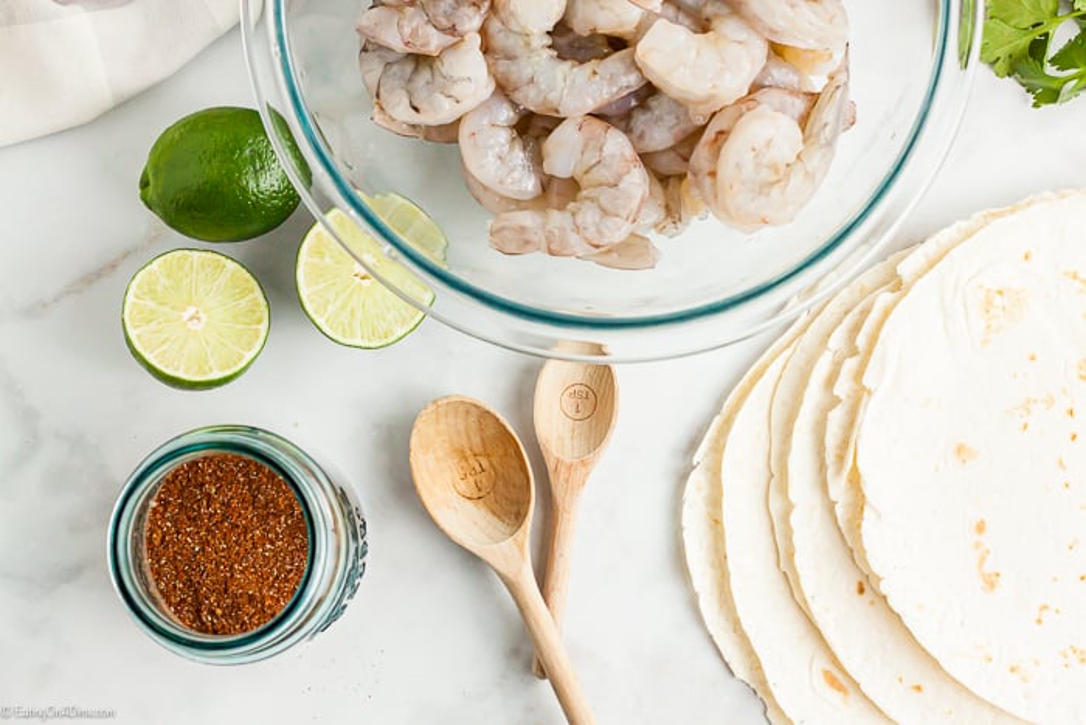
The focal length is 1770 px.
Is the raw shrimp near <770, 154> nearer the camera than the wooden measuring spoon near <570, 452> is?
Yes
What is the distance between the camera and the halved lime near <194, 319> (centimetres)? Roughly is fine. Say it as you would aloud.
Sixty-two centimetres
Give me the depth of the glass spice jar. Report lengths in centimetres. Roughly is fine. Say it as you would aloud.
Sixty-one centimetres
